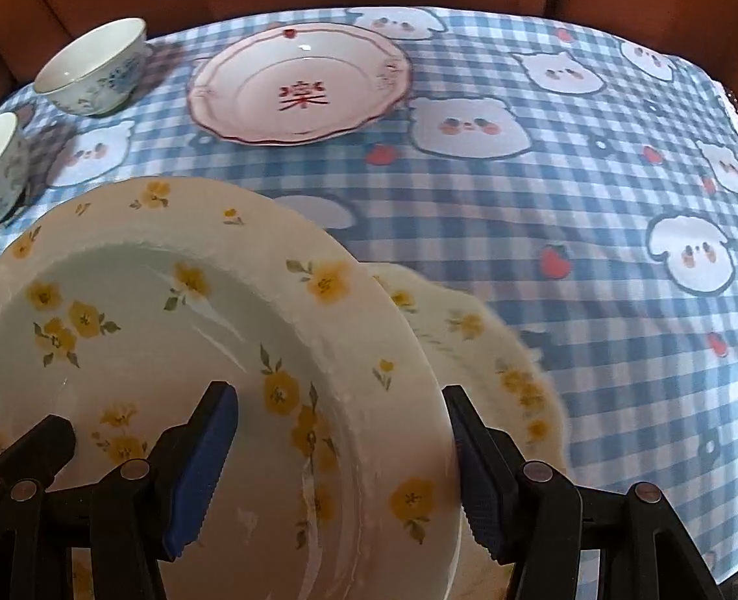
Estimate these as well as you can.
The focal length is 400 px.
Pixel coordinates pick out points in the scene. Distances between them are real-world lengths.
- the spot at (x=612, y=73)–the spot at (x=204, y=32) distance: 18.6 inches
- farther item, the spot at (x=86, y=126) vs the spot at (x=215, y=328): The spot at (x=86, y=126)
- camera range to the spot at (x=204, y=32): 14.1 inches
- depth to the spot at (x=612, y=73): 13.5 inches
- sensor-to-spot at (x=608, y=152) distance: 11.2 inches
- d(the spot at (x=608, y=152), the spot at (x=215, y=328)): 13.1 inches
